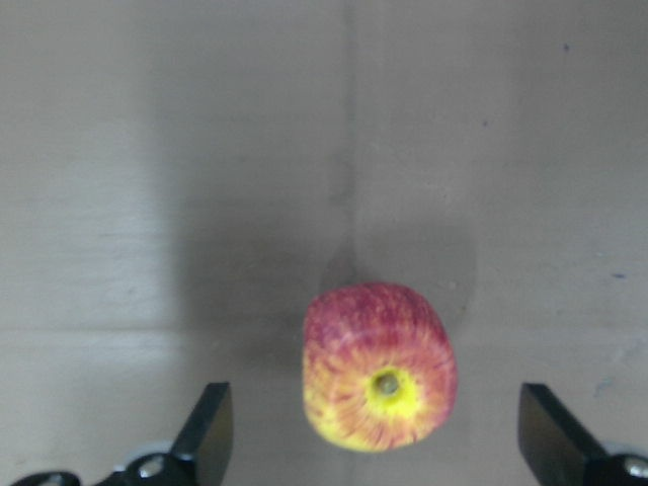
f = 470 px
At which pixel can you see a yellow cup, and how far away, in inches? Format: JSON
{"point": null, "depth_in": null}
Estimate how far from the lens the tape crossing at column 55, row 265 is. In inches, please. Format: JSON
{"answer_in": null}
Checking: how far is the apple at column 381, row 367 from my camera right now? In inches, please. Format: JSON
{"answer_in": 7.1}
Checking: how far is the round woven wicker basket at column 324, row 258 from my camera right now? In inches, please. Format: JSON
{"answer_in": null}
